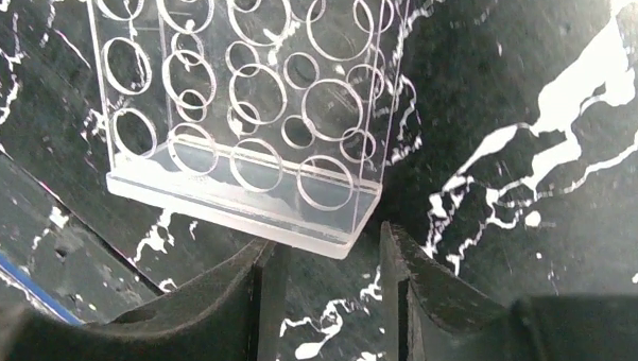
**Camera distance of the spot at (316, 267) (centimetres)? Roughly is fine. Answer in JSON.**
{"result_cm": 17}

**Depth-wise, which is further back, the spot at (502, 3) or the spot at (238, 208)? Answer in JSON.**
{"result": "spot at (238, 208)"}

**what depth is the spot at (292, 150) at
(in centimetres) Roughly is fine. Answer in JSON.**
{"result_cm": 15}

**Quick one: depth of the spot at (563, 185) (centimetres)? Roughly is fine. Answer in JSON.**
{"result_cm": 12}

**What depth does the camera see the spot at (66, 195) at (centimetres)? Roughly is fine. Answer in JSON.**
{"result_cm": 21}

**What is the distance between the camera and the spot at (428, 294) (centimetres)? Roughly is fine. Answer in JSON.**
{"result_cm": 8}

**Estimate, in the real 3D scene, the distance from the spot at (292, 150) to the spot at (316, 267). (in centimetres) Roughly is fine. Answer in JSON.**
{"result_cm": 5}

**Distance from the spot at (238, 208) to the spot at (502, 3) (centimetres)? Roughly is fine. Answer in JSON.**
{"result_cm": 9}

